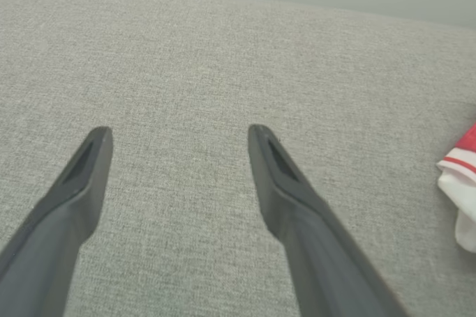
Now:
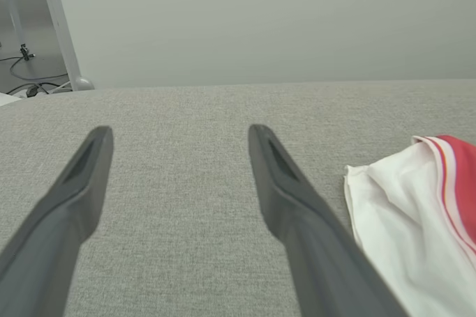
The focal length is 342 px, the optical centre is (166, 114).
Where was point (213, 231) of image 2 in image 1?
[198, 92]
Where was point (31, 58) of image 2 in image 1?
out of view
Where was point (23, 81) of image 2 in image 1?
out of view
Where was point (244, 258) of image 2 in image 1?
[223, 113]
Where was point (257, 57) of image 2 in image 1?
out of view
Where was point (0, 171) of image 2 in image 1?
[2, 25]
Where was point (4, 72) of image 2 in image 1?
out of view
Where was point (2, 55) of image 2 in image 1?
out of view
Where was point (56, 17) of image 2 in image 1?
out of view
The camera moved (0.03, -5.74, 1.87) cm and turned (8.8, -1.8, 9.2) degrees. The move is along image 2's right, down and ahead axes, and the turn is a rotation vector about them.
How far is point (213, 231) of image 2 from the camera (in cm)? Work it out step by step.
Same point in image 1: (198, 92)
Lens distortion: small
Corrected for the turn = (198, 92) rotated by (-8.8, 1.8, -9.2) degrees = (209, 139)
Parallax in y = 139 - 231 = -92 px
Pixels from centre = 139 - 114 = 25 px
Depth = (focal length * move down - pixels from centre * move ahead) / parallax = (342 * (-5.74) - 25 * 1.87) / (-92) = (-1963.08 - 46.75) / (-92) = -2009.83 / (-92) = 21.8 cm
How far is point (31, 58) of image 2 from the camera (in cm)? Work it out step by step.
Same point in image 1: out of view, so can't triangulate
Depth: about 134.2 cm
